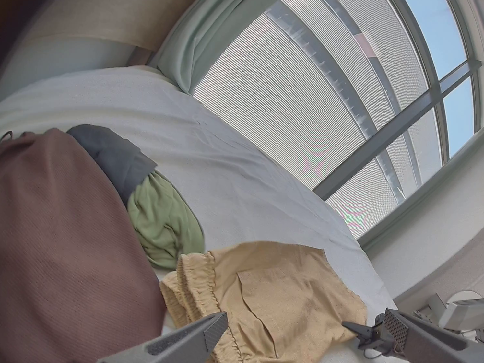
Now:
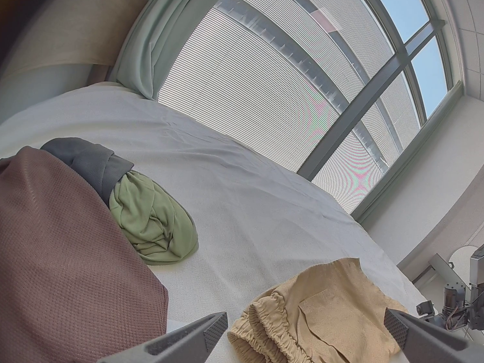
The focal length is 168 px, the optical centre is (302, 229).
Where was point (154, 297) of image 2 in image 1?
[156, 303]
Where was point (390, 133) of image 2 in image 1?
[411, 165]
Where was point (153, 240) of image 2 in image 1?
[163, 247]
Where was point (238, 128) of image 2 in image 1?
[264, 137]
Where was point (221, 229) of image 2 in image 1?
[229, 243]
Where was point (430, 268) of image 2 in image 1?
[426, 307]
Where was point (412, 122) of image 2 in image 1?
[435, 158]
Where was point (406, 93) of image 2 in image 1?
[433, 129]
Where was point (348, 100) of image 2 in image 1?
[377, 127]
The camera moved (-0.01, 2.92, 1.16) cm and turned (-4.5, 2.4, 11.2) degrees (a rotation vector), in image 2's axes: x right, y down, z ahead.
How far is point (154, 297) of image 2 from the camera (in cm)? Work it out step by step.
Match in image 1: (156, 303)
Lens distortion: too large to triangulate
Depth ≈ 11.7 cm
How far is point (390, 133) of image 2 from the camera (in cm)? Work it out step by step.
Match in image 1: (411, 165)
Lens distortion: too large to triangulate
Depth ≈ 164.6 cm
